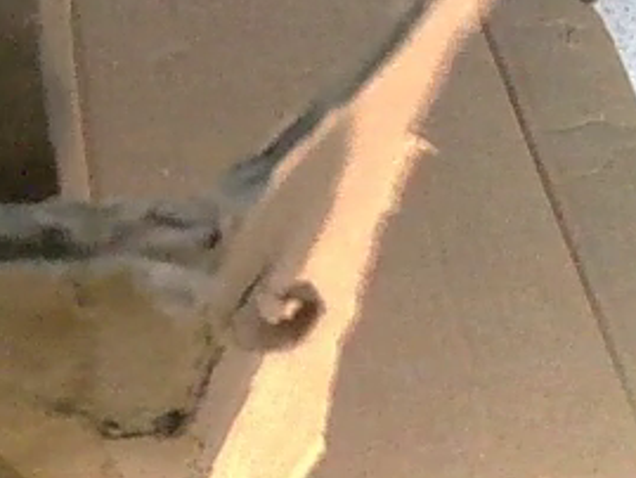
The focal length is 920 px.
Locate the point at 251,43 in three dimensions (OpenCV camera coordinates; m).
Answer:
(-0.023, -0.065, 0.308)

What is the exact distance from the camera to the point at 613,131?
35.5cm

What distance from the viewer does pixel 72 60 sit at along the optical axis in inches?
10.57

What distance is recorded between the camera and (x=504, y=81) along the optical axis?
345mm

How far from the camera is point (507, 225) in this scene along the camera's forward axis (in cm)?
30.8

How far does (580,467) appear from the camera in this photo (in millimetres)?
272

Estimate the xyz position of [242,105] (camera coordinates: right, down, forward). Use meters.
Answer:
(-0.025, -0.043, 0.293)

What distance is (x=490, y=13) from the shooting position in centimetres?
36.2

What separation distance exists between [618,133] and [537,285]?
0.09 meters

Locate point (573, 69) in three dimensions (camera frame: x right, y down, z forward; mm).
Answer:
(94, -64, 364)

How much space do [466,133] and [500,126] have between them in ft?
0.05

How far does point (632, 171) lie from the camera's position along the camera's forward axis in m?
0.35

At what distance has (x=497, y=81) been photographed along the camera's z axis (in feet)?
1.13

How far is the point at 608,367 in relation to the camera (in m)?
0.29
